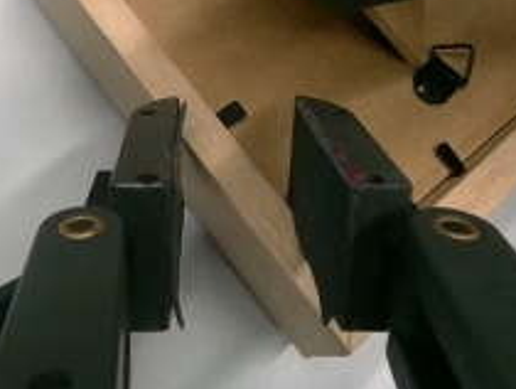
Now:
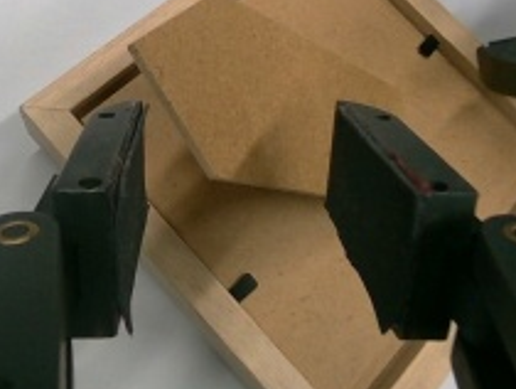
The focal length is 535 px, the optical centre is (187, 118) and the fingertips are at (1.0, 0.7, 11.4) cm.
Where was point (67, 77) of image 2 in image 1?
out of view
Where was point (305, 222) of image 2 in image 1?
[305, 49]
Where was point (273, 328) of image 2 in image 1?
[260, 153]
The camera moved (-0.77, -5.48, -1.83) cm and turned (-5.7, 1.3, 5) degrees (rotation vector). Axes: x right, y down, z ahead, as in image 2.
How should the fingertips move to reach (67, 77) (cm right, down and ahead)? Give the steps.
Same point in image 1: out of view, so can't triangulate
Depth by eye ≈ 13.8 cm
Right of the camera = (x − centre x) × depth ÷ focal length = (67 − 187) × 13.8 ÷ 535 = -3.1 cm
Down from the camera = (y − centre y) × depth ÷ focal length = (77 − 118) × 13.8 ÷ 535 = -1.1 cm
Offset = (right, down, depth) − fingertips = (-3.1, -1.1, 13.8) − (1.0, 0.7, 11.4) = (-4.1, -1.8, 2.4) cm
Between the fingers? no
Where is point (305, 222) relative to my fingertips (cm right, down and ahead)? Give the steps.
Same point in image 1: (305, 49)
Lens distortion: small
Without the rotation = (305, 49) rotated by (5.7, -1.3, -5) degrees = (286, -15)
Shift in y = -15 − 222 = -237 px
Pixels from centre = -15 − 118 = -133 px
Depth = (focal length × move down − pixels from centre × move ahead) ÷ shift = (535 × (-5.48) − (-133) × (-1.83)) ÷ (-237) = (-2931.8 − 243.39) ÷ (-237) = -3175.19 ÷ (-237) = 13.4 cm
Right of the camera = (x − centre x) × depth ÷ focal length = (305 − 187) × 13.4 ÷ 535 = 3.0 cm
Down from the camera = (y − centre y) × depth ÷ focal length = (222 − 118) × 13.4 ÷ 535 = 2.6 cm
Offset = (right, down, depth) − fingertips = (3.0, 2.6, 13.4) − (1.0, 0.7, 11.4) = (2.0, 1.9, 2.0) cm
Between the fingers? no
